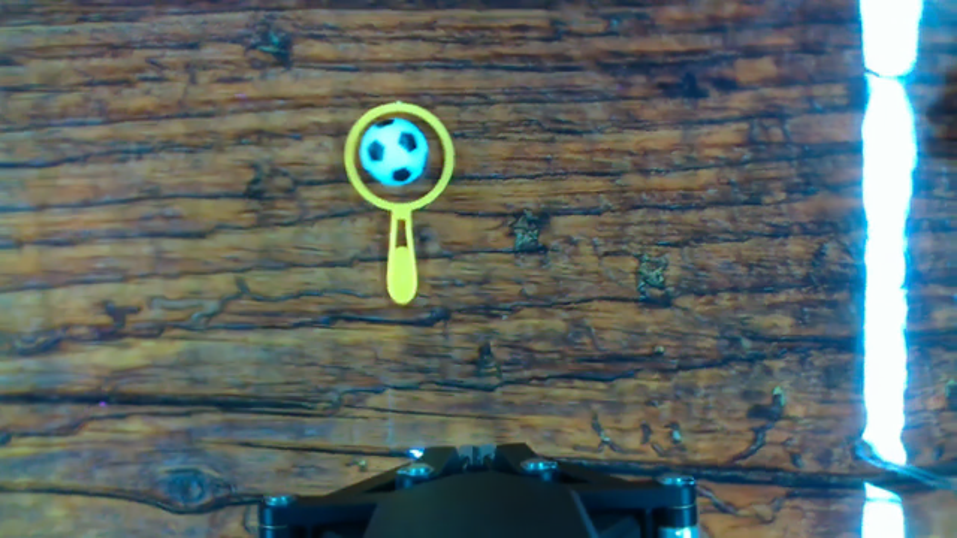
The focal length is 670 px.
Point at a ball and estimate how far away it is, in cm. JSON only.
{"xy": [394, 147], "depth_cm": 35.0}
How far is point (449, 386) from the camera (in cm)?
38.7
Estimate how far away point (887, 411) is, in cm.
39.6
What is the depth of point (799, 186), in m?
0.393
